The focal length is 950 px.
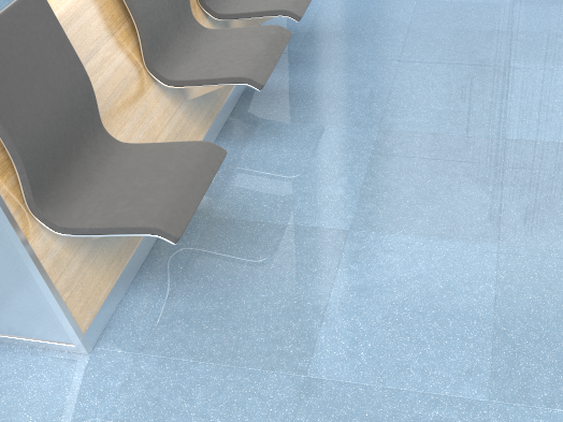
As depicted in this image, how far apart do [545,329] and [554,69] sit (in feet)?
6.00

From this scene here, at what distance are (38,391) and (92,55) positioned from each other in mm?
1120

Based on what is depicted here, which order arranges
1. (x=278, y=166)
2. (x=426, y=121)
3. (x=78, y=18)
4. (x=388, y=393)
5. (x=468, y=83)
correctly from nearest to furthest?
(x=388, y=393)
(x=78, y=18)
(x=278, y=166)
(x=426, y=121)
(x=468, y=83)

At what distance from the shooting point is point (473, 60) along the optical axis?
14.3 ft

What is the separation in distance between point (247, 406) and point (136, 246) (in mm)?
791

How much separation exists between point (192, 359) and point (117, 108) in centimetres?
94

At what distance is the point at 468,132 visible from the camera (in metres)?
3.79

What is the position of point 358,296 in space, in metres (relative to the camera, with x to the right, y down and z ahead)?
(0.23, 0.26, 2.93)

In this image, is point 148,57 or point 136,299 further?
point 148,57

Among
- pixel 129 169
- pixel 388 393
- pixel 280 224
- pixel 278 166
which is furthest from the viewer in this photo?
pixel 278 166

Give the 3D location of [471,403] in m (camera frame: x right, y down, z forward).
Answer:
(0.50, 0.51, 2.53)

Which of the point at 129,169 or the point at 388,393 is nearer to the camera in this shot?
the point at 388,393

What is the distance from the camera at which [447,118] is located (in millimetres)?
3901

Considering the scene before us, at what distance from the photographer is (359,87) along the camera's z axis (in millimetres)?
4179

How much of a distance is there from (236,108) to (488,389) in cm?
188

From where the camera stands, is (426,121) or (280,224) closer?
(280,224)

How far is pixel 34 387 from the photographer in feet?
8.64

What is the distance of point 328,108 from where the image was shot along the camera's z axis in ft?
13.2

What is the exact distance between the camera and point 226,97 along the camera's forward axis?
401cm

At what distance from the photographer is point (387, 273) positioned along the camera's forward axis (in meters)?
3.03

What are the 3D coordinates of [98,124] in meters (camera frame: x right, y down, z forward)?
(-0.57, -0.27, 2.97)

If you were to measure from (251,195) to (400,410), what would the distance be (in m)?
1.17

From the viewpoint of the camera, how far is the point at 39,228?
8.69 ft
